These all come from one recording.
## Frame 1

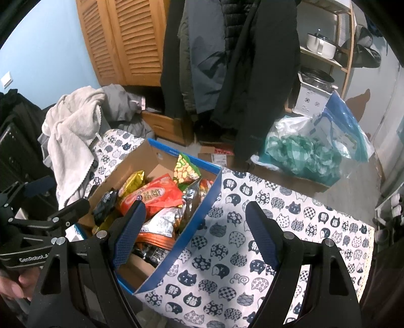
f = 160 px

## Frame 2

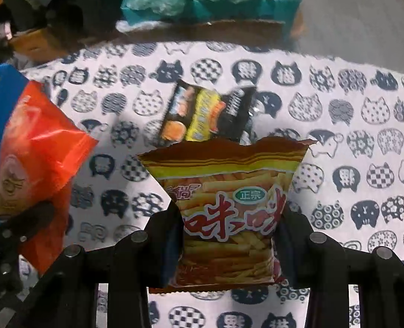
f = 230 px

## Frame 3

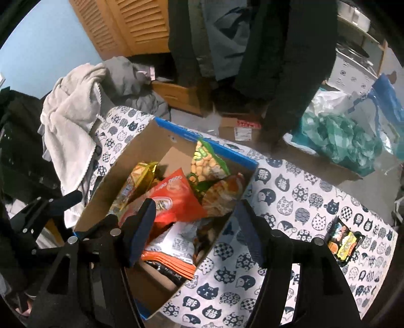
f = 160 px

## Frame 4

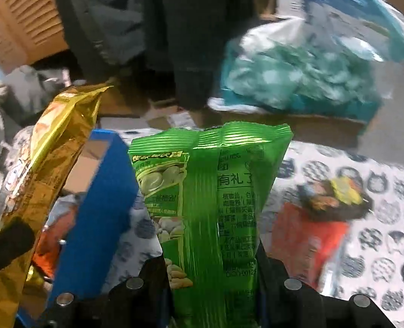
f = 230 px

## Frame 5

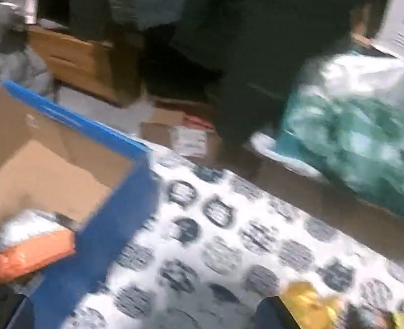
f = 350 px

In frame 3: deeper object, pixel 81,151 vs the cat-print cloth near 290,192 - pixel 81,151
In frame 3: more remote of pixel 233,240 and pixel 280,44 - pixel 280,44
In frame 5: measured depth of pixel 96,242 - 28.9 cm
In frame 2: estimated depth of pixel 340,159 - 24.4 cm
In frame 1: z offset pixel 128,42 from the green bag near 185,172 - 23.4 cm
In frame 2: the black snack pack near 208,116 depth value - 23.3 cm
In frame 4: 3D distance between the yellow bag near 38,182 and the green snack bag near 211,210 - 11.4 cm
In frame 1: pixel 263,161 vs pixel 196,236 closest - pixel 196,236
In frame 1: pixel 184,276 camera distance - 27.4 cm
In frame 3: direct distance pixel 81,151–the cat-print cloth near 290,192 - 58.4 cm
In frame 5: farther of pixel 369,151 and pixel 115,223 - pixel 369,151
